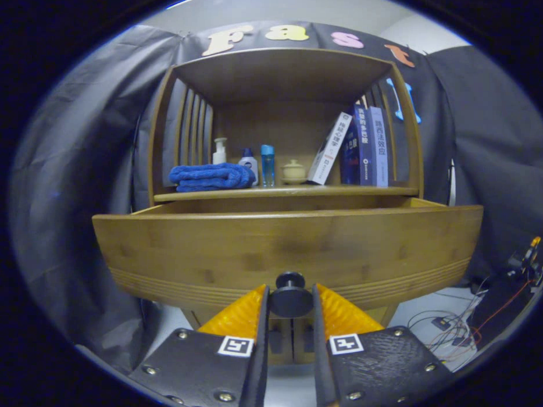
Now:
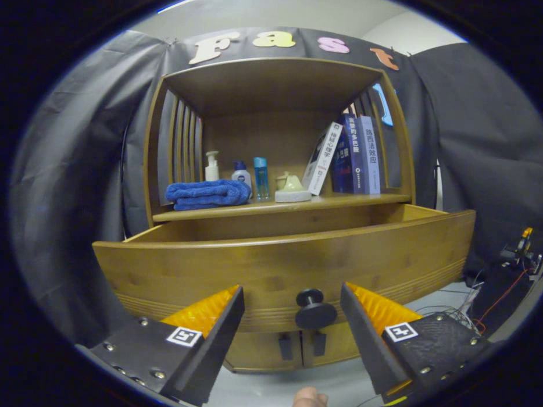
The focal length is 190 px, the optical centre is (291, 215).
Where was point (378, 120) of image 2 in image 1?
[389, 113]
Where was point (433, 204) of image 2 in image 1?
[445, 204]
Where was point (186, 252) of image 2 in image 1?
[167, 223]
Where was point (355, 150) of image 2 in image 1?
[364, 141]
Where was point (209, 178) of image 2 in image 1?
[215, 163]
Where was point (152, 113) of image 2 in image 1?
[160, 98]
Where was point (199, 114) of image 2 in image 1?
[210, 102]
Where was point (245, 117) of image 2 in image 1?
[256, 107]
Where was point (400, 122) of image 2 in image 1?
[410, 116]
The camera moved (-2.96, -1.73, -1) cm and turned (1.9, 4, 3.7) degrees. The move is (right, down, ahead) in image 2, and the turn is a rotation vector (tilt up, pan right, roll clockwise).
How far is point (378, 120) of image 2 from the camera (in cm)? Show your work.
In image 1: (389, 113)
Lens distortion: too large to triangulate
Depth by eye: about 41.5 cm
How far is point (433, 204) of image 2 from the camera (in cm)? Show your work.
In image 1: (445, 204)
Lens distortion: too large to triangulate
Depth by eye: about 85.7 cm
